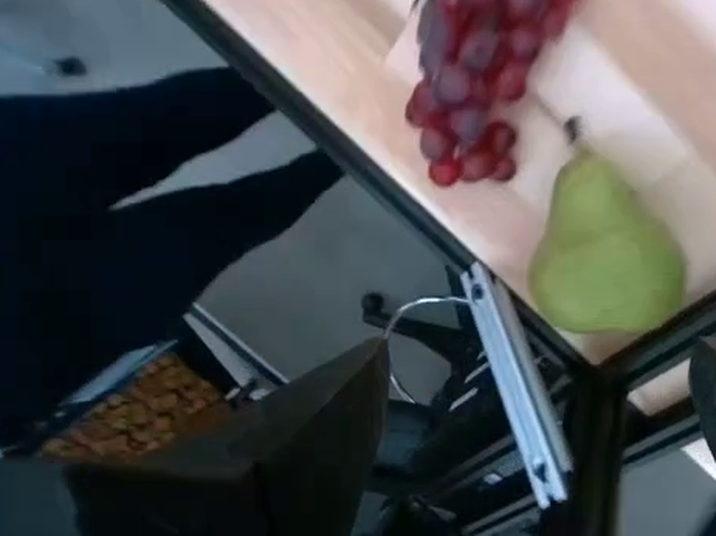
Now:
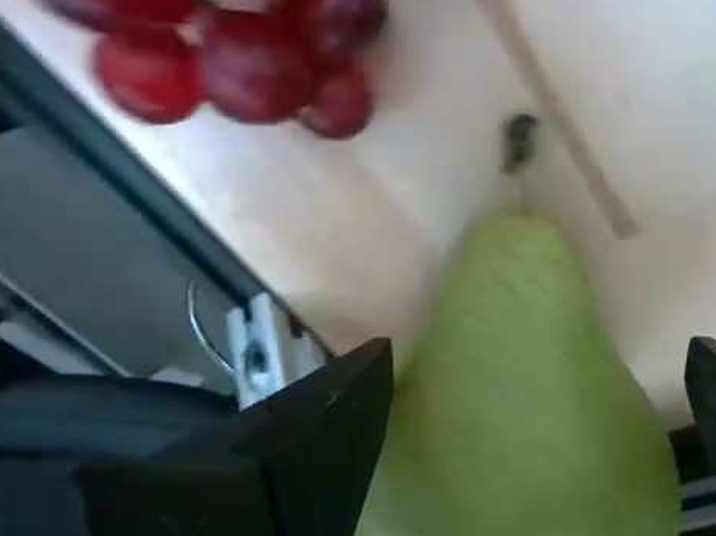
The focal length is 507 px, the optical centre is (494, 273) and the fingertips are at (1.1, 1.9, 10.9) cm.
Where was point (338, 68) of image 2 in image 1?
[503, 156]
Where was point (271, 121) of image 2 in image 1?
[481, 179]
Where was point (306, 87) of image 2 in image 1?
[492, 165]
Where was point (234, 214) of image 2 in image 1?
[463, 226]
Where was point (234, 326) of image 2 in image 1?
[465, 280]
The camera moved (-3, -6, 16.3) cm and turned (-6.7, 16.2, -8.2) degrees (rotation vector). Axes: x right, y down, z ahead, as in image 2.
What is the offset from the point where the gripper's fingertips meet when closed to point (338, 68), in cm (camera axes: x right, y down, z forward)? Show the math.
Same point in image 1: (503, 156)
Lens distortion: small
Without the rotation = (503, 156) rotated by (6.7, -16.2, 8.2) degrees = (377, 78)
Disparity in x = 377 - 338 = 39 px
Pixels from centre = 377 - 494 = -117 px
Depth = (focal length * move right - pixels from centre * move ahead) / disparity = (507 * (-3) - (-117) * 16.3) / 39 = (-1521 - (-1907.1)) / 39 = 386.1 / 39 = 9.9 cm
Right of the camera = (x - centre x) * depth / focal length = (338 - 494) * 9.9 / 507 = -3.0 cm
Down from the camera = (y - centre y) * depth / focal length = (68 - 273) * 9.9 / 507 = -4.0 cm
Offset = (right, down, depth) - fingertips = (-3.0, -4.0, 9.9) - (1.1, 1.9, 10.9) = (-4.1, -5.9, -1.0) cm
Is that point where the fingertips would close? no
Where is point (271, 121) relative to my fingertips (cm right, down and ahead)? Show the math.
Same point in image 1: (481, 179)
Lens distortion: small
Without the rotation = (481, 179) rotated by (6.7, -16.2, 8.2) degrees = (350, 98)
Disparity in x = 350 - 271 = 79 px
Pixels from centre = 350 - 494 = -144 px
Depth = (focal length * move right - pixels from centre * move ahead) / disparity = (507 * (-3) - (-144) * 16.3) / 79 = (-1521 - (-2347.2)) / 79 = 826.2 / 79 = 10.5 cm
Right of the camera = (x - centre x) * depth / focal length = (271 - 494) * 10.5 / 507 = -4.6 cm
Down from the camera = (y - centre y) * depth / focal length = (121 - 273) * 10.5 / 507 = -3.1 cm
Offset = (right, down, depth) - fingertips = (-4.6, -3.1, 10.5) - (1.1, 1.9, 10.9) = (-5.7, -5.0, -0.4) cm
Is that point where the fingertips would close? no
